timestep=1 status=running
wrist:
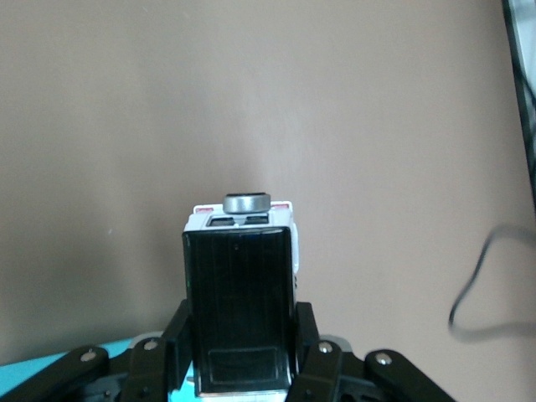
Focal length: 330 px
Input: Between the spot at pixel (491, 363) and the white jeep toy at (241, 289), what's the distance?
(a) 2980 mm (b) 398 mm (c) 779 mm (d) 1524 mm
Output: b
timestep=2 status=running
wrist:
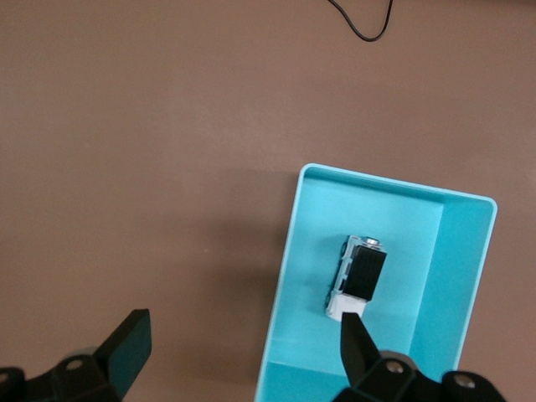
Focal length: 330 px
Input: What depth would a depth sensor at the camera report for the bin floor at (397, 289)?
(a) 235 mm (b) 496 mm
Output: b
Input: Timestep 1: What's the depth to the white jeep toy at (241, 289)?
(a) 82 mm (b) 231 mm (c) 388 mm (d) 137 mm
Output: d
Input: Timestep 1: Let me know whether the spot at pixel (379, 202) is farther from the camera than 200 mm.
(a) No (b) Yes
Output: b
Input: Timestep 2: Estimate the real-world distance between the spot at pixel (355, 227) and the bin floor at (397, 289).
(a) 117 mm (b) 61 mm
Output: a
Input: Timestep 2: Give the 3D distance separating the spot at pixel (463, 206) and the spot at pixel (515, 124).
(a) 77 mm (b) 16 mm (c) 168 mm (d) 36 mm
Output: c
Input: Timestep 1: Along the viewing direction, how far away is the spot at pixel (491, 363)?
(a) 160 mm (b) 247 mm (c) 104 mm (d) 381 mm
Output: d
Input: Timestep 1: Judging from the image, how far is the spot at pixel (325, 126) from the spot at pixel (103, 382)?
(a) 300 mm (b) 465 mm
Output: a
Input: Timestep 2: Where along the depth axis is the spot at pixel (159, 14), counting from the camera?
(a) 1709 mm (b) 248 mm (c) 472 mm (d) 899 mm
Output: c
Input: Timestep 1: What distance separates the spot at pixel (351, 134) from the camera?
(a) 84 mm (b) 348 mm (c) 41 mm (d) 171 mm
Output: b
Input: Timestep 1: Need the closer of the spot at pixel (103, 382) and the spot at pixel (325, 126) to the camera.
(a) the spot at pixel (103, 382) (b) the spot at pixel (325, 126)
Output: a
